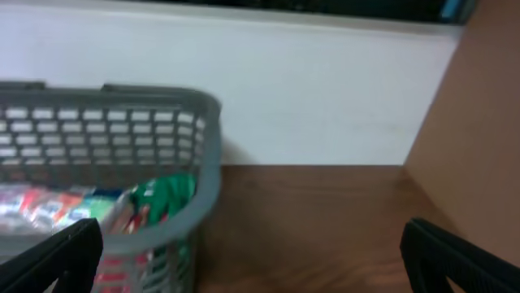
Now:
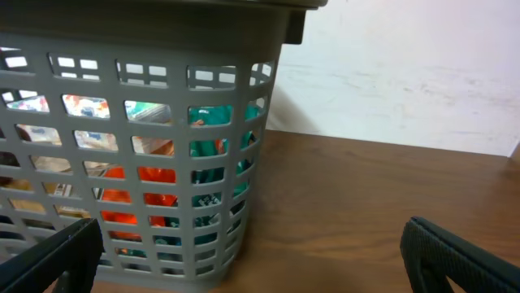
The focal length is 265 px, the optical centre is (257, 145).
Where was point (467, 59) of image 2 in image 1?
[364, 99]
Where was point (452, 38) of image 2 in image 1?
[351, 85]
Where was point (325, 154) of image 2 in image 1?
[260, 186]
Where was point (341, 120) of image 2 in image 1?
[272, 151]
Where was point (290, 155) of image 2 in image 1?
[230, 192]
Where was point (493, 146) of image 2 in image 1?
[391, 158]
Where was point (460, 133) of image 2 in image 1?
[366, 152]
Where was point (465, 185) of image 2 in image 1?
[367, 200]
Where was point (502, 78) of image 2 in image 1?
[390, 111]
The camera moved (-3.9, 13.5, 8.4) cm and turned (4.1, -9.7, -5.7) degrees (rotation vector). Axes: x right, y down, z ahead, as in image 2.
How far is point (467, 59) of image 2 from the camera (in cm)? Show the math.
Match in image 1: (364, 99)
Lens distortion: small
Without the rotation = (364, 99) rotated by (-4.1, 9.7, 5.7) degrees = (423, 129)
Parallax in y = 129 - 59 = 70 px
Pixels from centre = 129 - 145 = -16 px
Depth = (focal length × move down - pixels from centre × move ahead) / parallax = (265 × 13.5 - (-16) × 8.4) / 70 = (3577.5 - (-134.4)) / 70 = 3711.9 / 70 = 53.0 cm
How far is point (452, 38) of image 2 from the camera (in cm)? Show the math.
Match in image 1: (351, 85)
Lens distortion: small
Without the rotation = (351, 85) rotated by (-4.1, 9.7, 5.7) degrees = (409, 113)
Parallax in y = 113 - 38 = 75 px
Pixels from centre = 113 - 145 = -32 px
Depth = (focal length × move down - pixels from centre × move ahead) / parallax = (265 × 13.5 - (-32) × 8.4) / 75 = (3577.5 - (-268.8)) / 75 = 3846.3 / 75 = 51.3 cm
